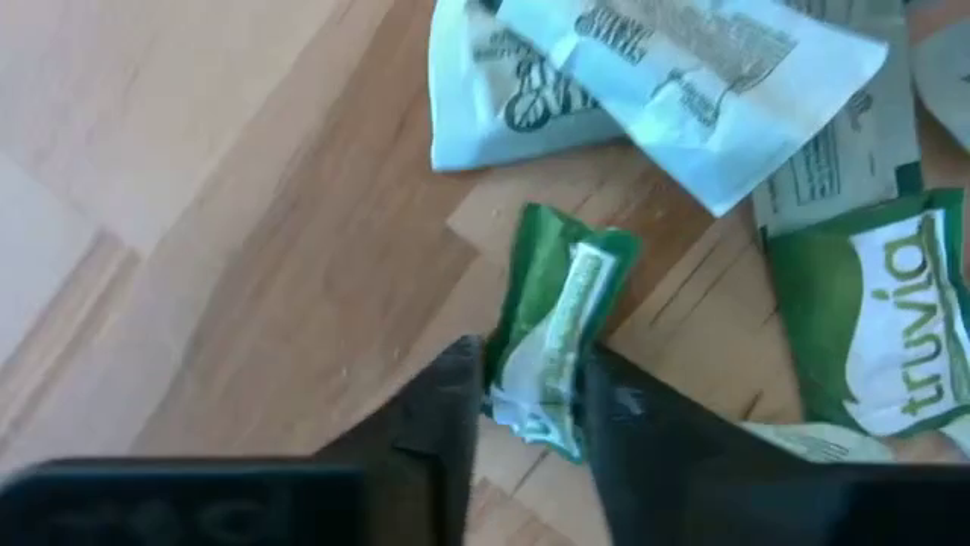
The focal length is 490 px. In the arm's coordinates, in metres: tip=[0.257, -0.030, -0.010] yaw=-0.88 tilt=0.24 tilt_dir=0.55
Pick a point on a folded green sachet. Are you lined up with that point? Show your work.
Folded green sachet: at (556, 325)
Spot straight below the gripper: (534, 363)
Gap right in the image ≈ 0.003 m
Gap up in the image ≈ 0.010 m
Image right, in the arm's axes = (cos(yaw), sin(yaw)) = (cos(-0.88), sin(-0.88)) = (0.637, -0.771)
Image up, in the arm's axes = (-sin(yaw), cos(yaw)) = (0.771, 0.637)
Move = gap right × image right + gap up × image up = 0.003 × (0.637, -0.771) + 0.010 × (0.771, 0.637) = (0.010, 0.004) m
New position = tip + move = (0.257, -0.030) + (0.010, 0.004) = (0.267, -0.026) m
Distance to move = √(0.010² + 0.004²) = 0.011 m
Lined up (within 0.02 m)? 0.011 < 0.02, so yes
